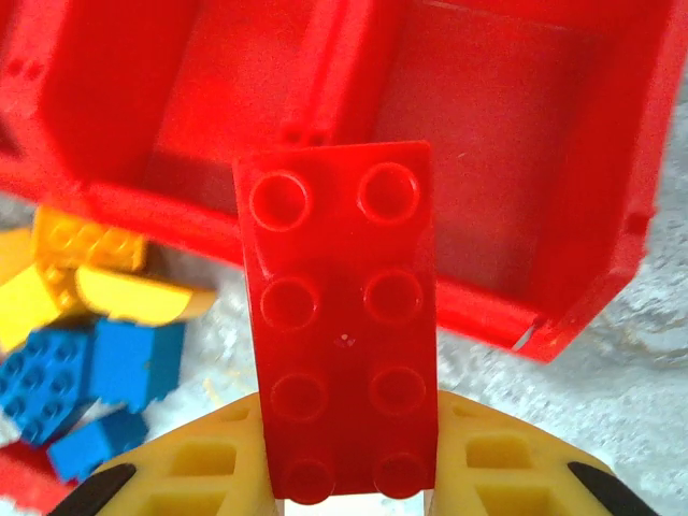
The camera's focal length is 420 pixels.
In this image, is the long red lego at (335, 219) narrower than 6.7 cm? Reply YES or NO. YES
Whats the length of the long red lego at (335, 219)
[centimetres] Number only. 6.1
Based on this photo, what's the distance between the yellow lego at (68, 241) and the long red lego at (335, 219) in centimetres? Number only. 21.9
